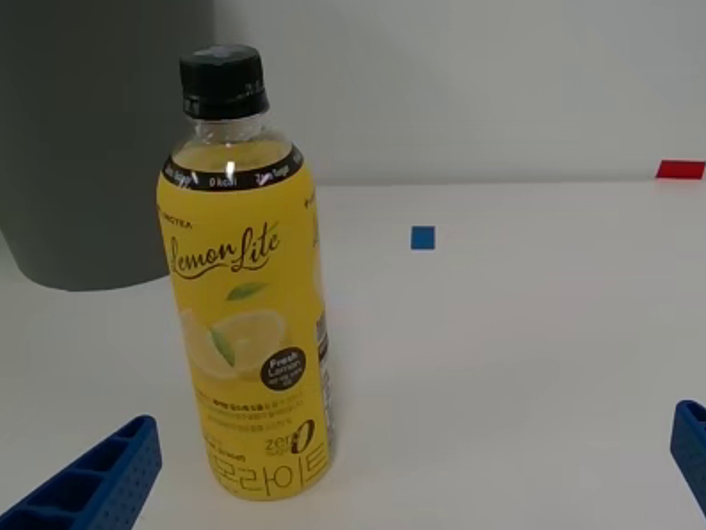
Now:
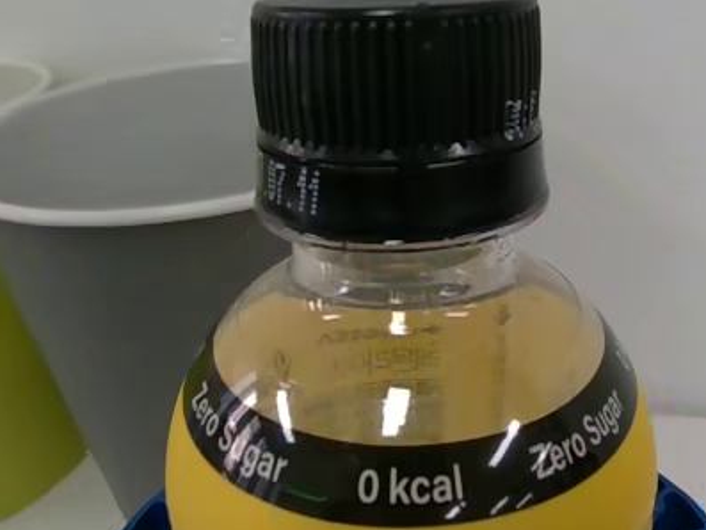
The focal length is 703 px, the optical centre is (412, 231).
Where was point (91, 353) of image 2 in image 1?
out of view
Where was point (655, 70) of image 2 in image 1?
out of view
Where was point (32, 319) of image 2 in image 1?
out of view
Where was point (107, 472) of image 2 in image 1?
out of view
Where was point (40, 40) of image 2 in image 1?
out of view
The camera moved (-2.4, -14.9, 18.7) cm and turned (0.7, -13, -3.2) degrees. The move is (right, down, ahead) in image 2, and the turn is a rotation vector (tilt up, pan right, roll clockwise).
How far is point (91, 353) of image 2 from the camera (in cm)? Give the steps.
In image 1: out of view, so can't triangulate
Depth ≈ 25.9 cm
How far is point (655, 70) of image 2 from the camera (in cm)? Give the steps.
In image 1: out of view, so can't triangulate
Depth ≈ 35.8 cm
